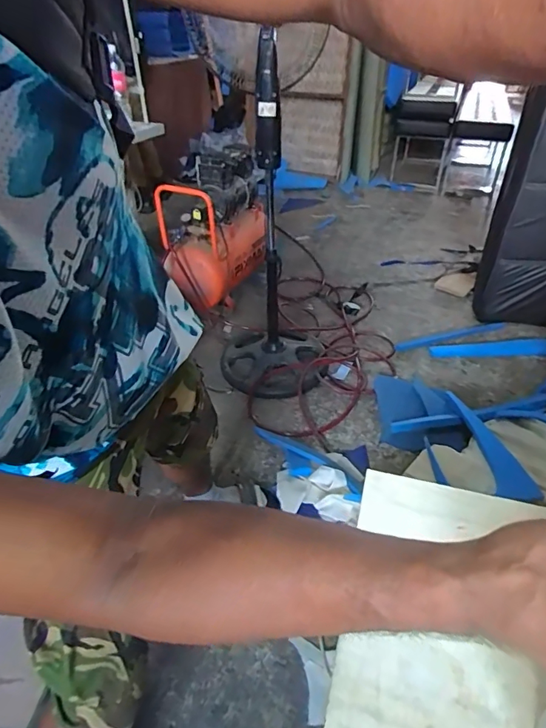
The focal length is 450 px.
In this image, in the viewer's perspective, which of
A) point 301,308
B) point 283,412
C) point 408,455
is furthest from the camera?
point 301,308

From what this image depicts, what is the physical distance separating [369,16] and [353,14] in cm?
1.3

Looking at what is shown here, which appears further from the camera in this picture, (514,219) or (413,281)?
(413,281)

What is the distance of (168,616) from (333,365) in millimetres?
1569

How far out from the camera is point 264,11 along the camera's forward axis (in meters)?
0.25

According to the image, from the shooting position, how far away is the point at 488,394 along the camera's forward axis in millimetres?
1698

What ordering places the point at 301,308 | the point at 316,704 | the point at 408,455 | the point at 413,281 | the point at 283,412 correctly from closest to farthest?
1. the point at 316,704
2. the point at 408,455
3. the point at 283,412
4. the point at 301,308
5. the point at 413,281

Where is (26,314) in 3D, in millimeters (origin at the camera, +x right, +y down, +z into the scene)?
(-149, -30, 274)

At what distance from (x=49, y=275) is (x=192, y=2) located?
17.0cm

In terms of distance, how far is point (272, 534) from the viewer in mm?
291

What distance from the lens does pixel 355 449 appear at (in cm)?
145.9

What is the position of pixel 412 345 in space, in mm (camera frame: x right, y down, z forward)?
(606, -80, 1958)

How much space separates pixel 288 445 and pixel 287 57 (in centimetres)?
121.6

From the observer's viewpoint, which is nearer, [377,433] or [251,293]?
[377,433]

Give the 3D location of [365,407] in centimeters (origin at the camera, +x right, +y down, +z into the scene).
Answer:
(33.3, 15.8, 162.5)

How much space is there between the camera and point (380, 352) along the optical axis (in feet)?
6.22

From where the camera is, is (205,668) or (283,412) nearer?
(205,668)

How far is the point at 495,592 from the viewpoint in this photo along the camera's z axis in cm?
21.7

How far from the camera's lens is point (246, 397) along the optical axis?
65.54 inches

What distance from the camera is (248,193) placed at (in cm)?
214.4

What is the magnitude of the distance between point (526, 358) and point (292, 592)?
1.92 meters

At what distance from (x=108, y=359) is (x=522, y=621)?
339 millimetres

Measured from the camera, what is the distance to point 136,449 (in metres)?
0.59
